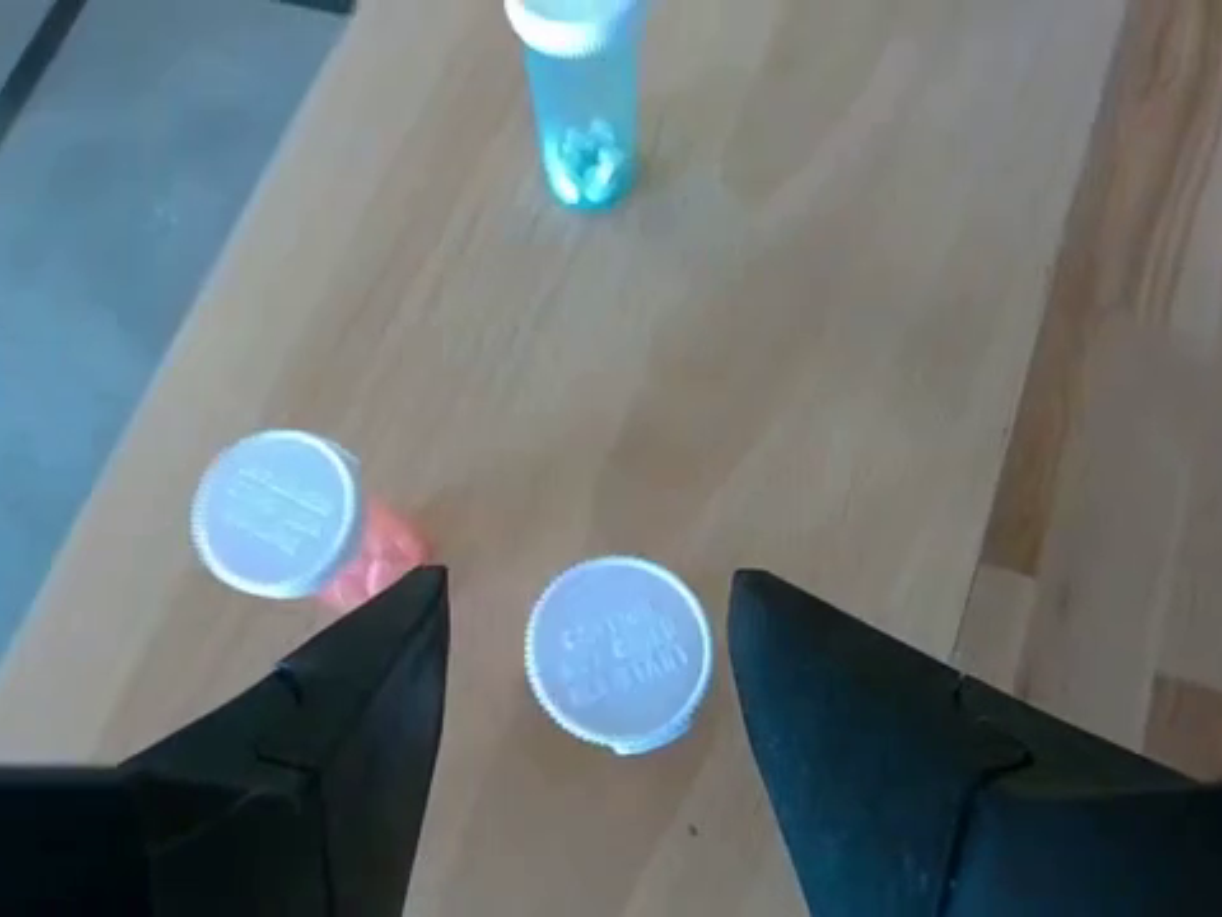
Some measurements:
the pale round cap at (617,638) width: 2.5 cm.
